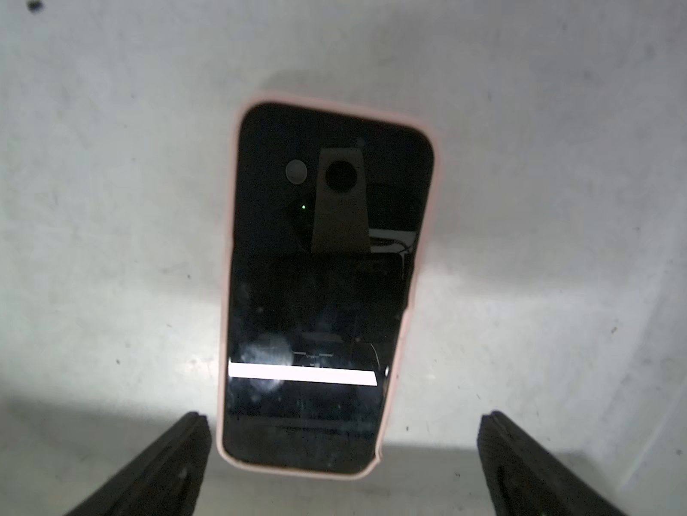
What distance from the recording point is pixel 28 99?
0.11 meters

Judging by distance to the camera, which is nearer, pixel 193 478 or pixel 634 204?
pixel 193 478

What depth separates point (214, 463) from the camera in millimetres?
146

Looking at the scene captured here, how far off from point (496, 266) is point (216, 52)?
0.13 metres

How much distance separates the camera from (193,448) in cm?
8.4

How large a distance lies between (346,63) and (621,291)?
14.5 cm

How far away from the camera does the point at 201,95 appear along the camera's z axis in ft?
0.34

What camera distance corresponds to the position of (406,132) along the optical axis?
104 millimetres

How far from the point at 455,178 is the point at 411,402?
0.321 ft

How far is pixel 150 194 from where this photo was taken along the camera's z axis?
4.49 inches

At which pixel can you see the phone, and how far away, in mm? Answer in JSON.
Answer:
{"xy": [323, 286], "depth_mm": 117}

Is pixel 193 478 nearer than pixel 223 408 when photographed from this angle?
Yes

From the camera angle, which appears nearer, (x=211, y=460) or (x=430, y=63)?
(x=430, y=63)

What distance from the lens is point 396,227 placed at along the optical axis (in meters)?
0.11

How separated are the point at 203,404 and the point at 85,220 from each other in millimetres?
89

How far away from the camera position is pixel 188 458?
0.08 m

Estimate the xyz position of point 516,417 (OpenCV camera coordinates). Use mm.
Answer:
(86, 73, 139)

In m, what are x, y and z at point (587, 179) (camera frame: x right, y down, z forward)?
(0.097, -0.029, 0.111)
